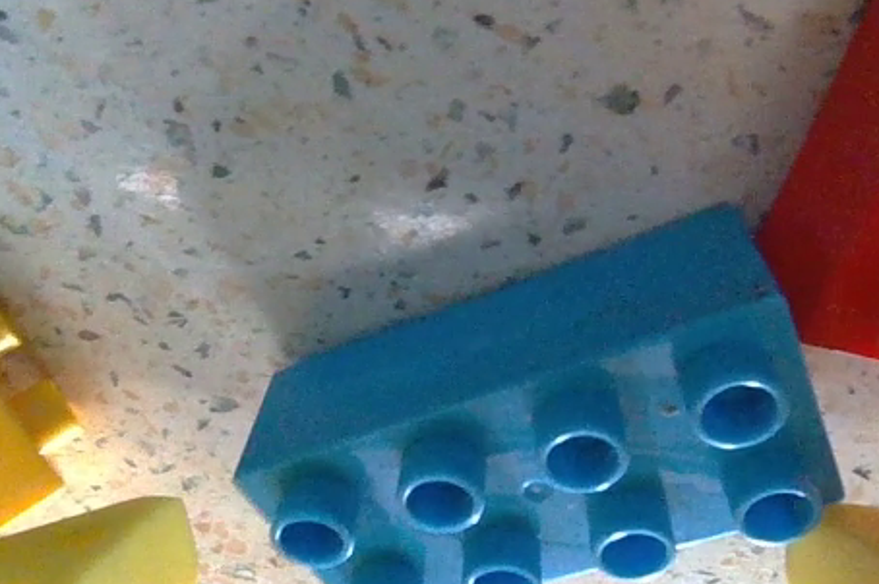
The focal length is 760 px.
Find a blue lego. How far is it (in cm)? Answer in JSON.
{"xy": [606, 414], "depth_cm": 7.7}
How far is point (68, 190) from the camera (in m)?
0.093
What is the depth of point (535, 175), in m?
0.088
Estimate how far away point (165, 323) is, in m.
0.103
